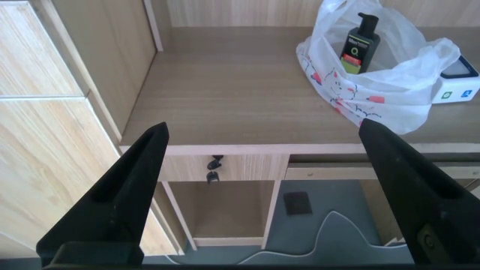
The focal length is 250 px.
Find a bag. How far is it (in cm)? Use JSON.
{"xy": [390, 89], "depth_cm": 40.0}
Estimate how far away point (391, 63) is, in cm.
54.1
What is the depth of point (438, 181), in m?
0.08
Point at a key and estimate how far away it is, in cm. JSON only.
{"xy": [214, 166], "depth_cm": 49.0}
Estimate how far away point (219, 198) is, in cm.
101.3
